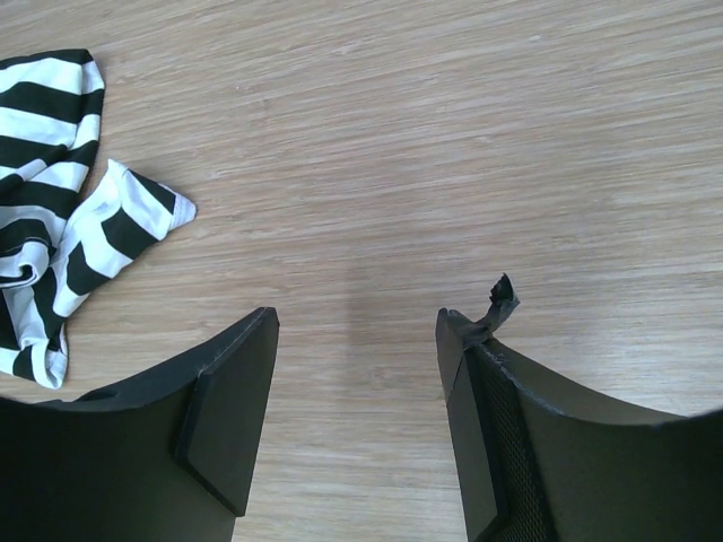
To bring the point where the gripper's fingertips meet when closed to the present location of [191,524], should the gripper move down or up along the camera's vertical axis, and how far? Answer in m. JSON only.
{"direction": "down", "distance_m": 0.030}

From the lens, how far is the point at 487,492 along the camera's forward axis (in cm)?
9.4

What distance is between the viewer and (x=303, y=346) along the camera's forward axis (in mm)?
234

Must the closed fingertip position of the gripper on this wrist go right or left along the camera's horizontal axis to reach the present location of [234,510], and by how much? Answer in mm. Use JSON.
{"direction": "left", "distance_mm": 28}

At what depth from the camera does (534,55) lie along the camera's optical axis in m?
0.219

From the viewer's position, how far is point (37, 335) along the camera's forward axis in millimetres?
270

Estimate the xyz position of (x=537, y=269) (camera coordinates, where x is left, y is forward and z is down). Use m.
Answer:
(-0.081, 0.205, -0.001)

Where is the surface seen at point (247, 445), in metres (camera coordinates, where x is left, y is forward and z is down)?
(0.030, 0.116, 0.046)

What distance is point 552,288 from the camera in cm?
20.2

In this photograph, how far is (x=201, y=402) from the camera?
0.083m

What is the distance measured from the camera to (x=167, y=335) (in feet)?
0.853

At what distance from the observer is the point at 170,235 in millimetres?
270

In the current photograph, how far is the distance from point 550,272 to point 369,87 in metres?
0.138

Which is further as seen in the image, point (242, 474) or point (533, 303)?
point (533, 303)

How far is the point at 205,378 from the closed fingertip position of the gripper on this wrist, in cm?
6.9

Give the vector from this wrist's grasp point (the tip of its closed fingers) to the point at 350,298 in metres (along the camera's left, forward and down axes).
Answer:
(0.004, 0.081, -0.003)

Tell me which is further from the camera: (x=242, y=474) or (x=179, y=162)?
(x=179, y=162)

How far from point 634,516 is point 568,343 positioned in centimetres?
16.0

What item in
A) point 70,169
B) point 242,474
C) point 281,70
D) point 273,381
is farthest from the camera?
point 70,169

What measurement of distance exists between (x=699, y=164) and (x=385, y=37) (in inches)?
6.58

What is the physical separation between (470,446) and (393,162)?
16.0cm

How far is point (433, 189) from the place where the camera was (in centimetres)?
22.5

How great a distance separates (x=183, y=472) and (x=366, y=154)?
193 millimetres

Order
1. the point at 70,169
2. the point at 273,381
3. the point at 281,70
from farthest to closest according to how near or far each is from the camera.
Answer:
the point at 70,169 → the point at 281,70 → the point at 273,381

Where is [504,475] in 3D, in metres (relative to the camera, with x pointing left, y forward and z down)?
(-0.027, 0.084, 0.039)

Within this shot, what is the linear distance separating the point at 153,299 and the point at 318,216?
11.6 centimetres

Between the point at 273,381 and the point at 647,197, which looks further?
the point at 273,381
